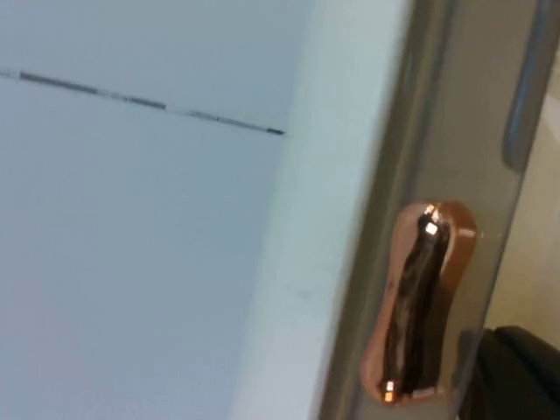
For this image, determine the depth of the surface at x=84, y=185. 319 mm
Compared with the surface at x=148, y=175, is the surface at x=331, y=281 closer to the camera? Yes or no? no
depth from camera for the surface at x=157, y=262 353 mm
